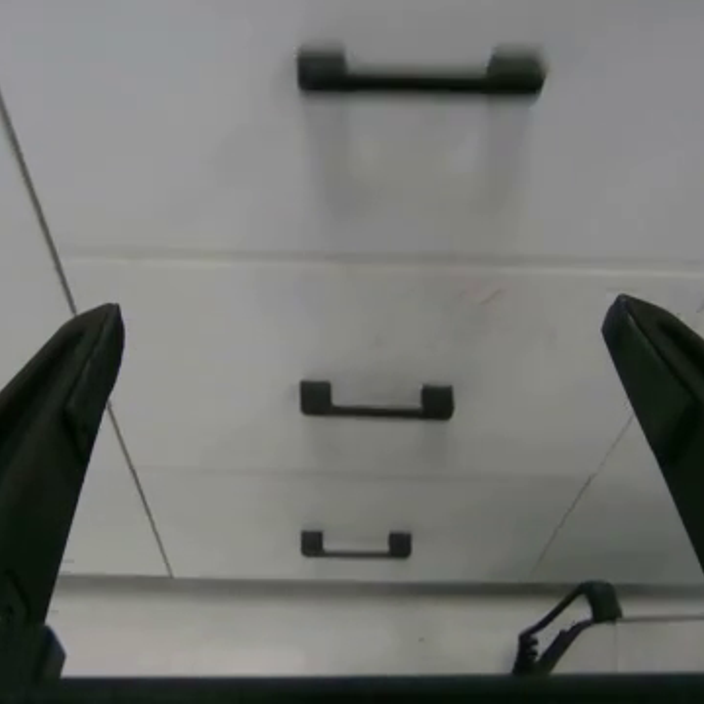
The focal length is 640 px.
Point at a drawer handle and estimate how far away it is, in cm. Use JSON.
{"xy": [435, 409], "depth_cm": 42.8}
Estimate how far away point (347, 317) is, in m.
0.387
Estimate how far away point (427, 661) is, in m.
0.667
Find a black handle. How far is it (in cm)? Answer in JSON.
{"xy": [513, 77], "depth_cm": 27.1}
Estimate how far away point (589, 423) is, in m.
0.463
